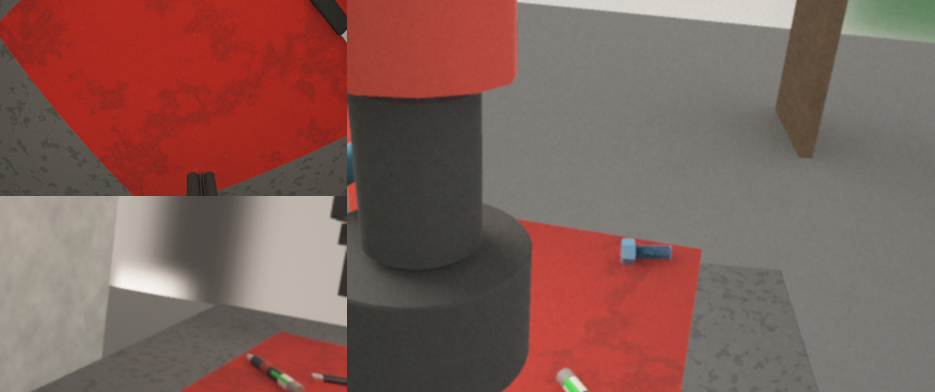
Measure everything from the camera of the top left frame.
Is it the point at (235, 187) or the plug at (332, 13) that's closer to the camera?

the plug at (332, 13)

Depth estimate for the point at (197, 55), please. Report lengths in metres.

about 0.190 m

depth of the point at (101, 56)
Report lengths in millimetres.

about 192 mm

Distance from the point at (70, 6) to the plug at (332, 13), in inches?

about 7.4 in

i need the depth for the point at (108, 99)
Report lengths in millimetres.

about 209 mm

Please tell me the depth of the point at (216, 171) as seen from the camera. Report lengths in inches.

about 9.6 in

